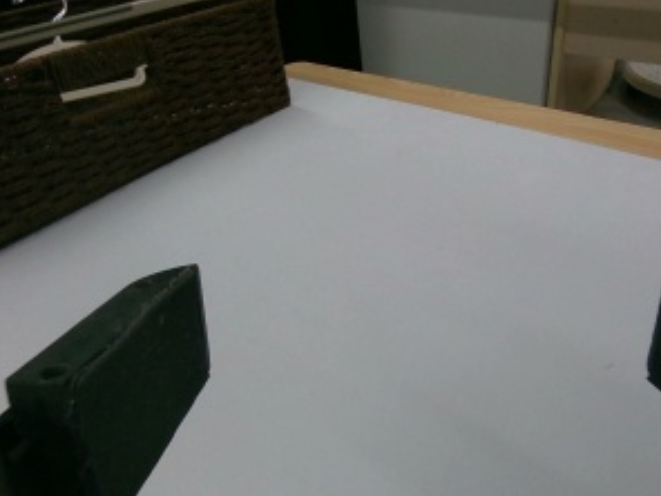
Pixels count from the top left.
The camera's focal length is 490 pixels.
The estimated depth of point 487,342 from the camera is 10 inches.
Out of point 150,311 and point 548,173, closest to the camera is point 150,311.
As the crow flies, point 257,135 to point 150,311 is 18 inches.
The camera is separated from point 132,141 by 18 inches.
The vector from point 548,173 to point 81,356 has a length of 15 inches.
